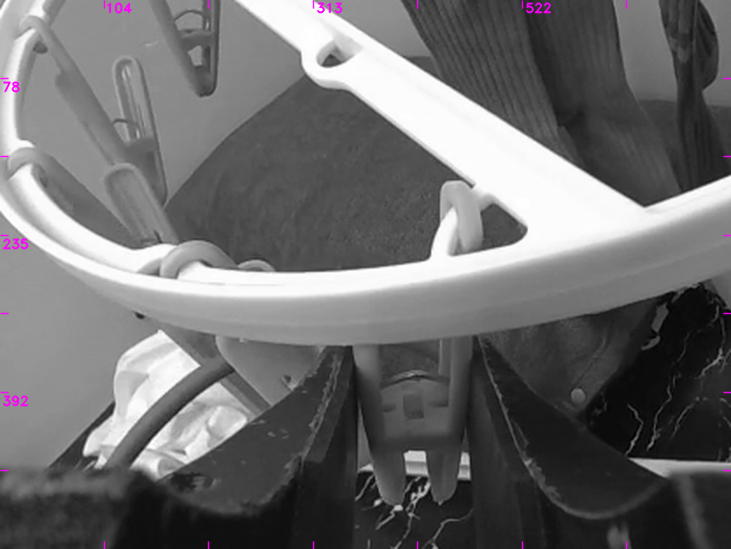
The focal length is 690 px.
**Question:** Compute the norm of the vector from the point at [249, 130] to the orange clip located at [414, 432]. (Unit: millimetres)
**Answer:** 739

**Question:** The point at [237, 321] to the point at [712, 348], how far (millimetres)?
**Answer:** 519

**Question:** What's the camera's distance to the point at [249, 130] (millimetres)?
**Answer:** 822

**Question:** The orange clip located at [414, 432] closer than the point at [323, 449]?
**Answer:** nope

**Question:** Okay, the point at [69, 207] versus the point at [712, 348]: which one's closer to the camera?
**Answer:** point at [69, 207]

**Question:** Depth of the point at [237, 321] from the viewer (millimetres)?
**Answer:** 118

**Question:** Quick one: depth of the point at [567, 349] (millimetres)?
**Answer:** 501

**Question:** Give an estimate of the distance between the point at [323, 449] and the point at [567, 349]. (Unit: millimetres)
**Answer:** 444

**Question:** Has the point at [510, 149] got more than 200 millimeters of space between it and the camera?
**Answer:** nope

